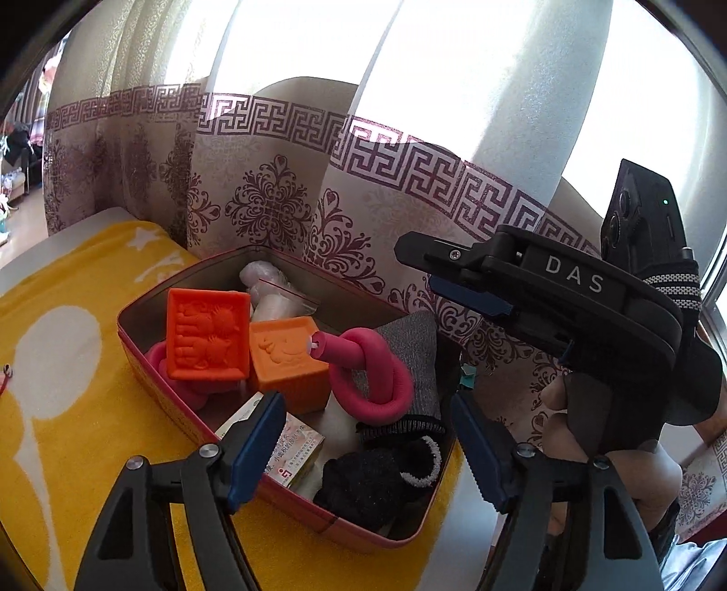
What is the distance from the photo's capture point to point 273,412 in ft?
0.327

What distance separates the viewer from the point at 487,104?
0.150 metres

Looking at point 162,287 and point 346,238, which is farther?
point 346,238

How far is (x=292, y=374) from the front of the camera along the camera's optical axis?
16.8cm

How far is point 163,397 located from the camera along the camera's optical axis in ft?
0.453

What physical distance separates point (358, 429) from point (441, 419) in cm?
6.0

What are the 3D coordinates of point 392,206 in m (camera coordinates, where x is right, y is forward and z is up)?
(0.021, 0.226, 0.098)

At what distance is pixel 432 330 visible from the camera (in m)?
0.223

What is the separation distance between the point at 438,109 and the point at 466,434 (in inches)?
8.69

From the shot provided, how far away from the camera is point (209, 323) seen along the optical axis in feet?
0.488

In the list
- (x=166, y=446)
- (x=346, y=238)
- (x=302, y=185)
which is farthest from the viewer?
(x=302, y=185)

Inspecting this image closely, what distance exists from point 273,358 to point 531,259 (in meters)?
0.156

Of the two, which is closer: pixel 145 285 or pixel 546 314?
pixel 546 314

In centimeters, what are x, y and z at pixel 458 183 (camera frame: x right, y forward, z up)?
(7.2, 19.4, 10.8)

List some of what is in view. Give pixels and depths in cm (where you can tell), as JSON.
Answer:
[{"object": "small printed carton", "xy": [296, 450], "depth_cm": 13.7}, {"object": "patterned curtain", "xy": [273, 182], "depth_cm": 31.5}, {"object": "clear bag", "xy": [273, 296]}, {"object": "black knitted ball", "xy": [364, 487], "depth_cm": 13.2}, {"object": "red tin", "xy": [150, 359]}, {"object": "grey sock", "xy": [409, 341], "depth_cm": 21.1}]

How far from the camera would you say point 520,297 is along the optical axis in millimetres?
94

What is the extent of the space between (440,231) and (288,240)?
8.79 inches

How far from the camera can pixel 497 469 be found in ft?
0.221
